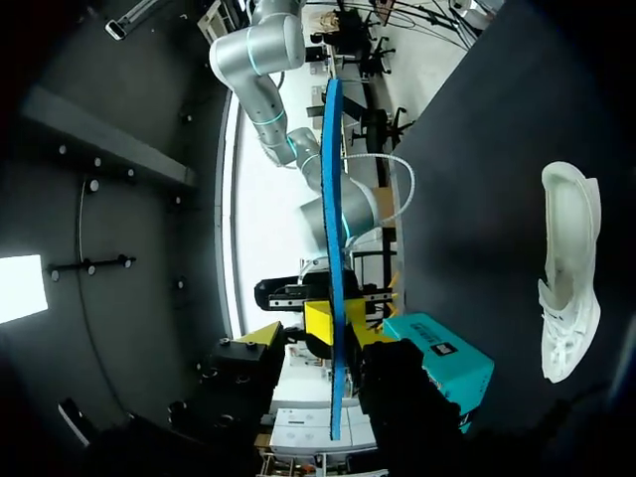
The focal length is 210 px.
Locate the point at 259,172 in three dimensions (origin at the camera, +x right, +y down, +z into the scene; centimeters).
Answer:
(-92.3, -117.2, 322.9)

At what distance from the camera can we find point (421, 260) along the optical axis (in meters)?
0.684

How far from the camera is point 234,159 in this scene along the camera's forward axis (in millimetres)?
3139

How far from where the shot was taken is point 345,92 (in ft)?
10.511

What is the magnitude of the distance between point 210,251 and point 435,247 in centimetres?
308.5

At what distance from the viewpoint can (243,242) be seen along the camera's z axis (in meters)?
3.266

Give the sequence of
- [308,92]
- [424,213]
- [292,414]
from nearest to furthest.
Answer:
1. [424,213]
2. [292,414]
3. [308,92]

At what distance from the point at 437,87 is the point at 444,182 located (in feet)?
5.346

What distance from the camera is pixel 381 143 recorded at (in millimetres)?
2104

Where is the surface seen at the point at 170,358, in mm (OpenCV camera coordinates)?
(-2134, 1678, 2182)

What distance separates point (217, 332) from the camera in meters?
2.940

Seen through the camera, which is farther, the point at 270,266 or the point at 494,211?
the point at 270,266

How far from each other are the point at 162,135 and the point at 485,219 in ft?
11.712

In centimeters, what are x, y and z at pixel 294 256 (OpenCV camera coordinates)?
(-32.8, 20.1, 320.3)

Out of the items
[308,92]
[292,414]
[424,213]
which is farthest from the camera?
[308,92]

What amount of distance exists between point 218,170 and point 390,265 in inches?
122.74

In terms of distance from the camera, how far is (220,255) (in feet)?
9.434

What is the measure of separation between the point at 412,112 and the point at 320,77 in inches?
93.82

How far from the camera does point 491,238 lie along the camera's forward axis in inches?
12.92

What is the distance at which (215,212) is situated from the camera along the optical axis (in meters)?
2.900

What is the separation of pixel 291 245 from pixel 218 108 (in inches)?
111.62

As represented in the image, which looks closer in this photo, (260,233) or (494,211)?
(494,211)
